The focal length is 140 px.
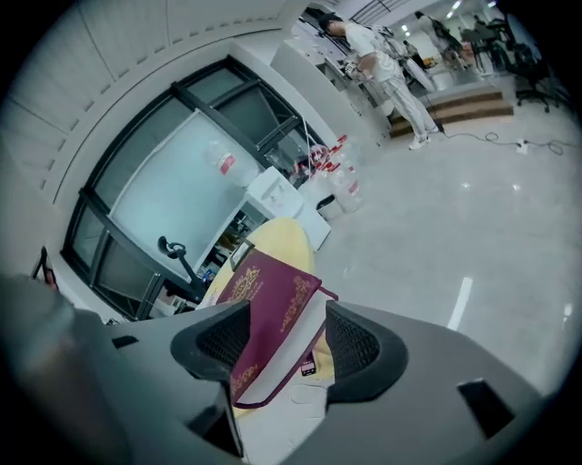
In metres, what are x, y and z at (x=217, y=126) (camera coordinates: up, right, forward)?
(1.251, -0.819, 1.253)

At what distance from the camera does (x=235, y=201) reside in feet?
4.974

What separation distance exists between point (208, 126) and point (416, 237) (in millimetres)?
2219

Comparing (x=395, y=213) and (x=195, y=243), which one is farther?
(x=195, y=243)

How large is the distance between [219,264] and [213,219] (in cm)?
61.3

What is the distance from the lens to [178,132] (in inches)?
42.91

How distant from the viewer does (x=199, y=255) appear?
1.408 m

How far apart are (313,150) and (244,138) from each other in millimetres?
857

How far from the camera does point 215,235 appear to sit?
146.2 cm

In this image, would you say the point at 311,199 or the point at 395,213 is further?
the point at 311,199

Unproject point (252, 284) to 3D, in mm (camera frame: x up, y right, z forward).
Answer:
(-78, -55, 201)

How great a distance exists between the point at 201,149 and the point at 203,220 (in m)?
0.812

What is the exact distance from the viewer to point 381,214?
965 millimetres

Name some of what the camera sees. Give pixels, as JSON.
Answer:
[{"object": "maroon book", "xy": [274, 304]}]

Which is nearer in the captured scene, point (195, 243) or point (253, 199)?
point (253, 199)

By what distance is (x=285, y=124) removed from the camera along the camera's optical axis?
5.008ft

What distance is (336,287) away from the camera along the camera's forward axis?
90.2cm

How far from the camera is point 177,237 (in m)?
1.280
